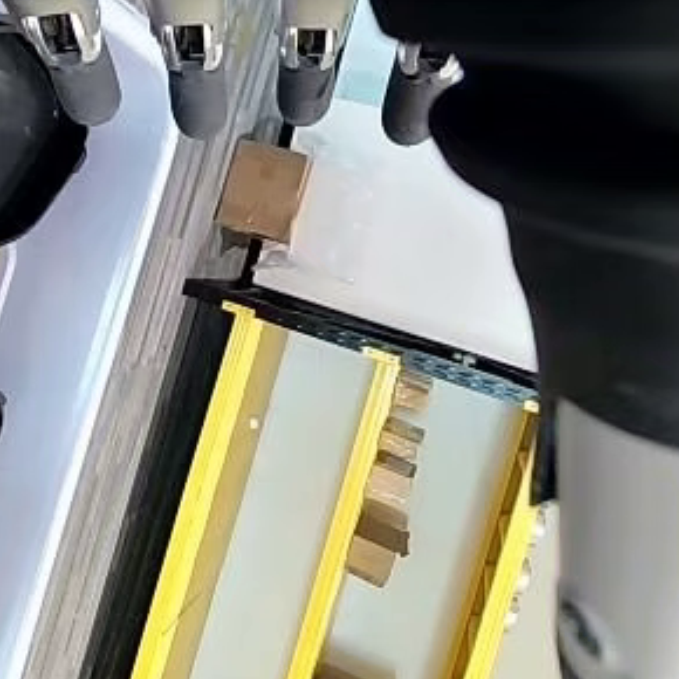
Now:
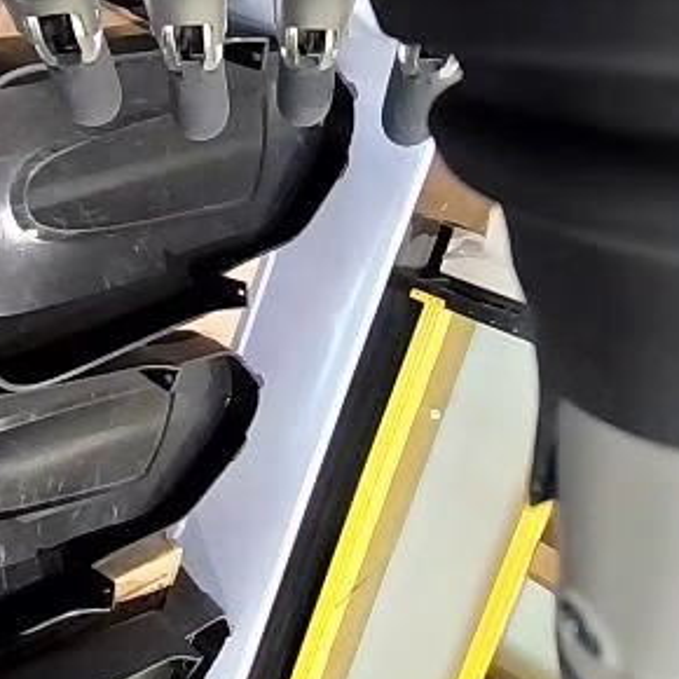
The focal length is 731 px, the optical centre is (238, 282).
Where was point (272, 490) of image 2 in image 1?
[26, 518]
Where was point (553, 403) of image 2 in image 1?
on the gripper
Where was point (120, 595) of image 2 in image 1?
out of view
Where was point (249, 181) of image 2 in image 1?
out of view
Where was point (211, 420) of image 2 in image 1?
out of view
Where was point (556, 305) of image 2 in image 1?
on the gripper
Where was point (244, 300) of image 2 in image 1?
out of view
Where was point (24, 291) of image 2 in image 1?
out of view
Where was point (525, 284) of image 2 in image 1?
on the gripper
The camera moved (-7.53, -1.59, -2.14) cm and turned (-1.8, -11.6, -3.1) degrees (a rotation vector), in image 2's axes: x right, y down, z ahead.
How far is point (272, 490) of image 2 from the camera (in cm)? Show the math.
In image 1: (26, 518)
Lens distortion: small
Without the rotation = (26, 518) rotated by (1.8, 11.6, 3.1) degrees = (170, 477)
Disparity in x = 170 − 272 = -102 px
Pixels from centre = 170 − 238 = -68 px
Depth = (focal length × move right − pixels from centre × move ahead) / disparity = (731 × (-7.53) − (-68) × (-2.14)) / (-102) = (-5504.43 − 145.52) / (-102) = -5649.95 / (-102) = 55.4 cm
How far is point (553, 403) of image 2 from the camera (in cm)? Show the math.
In image 1: it moves with the camera, so can't triangulate
Estimated depth ≈ 6.7 cm
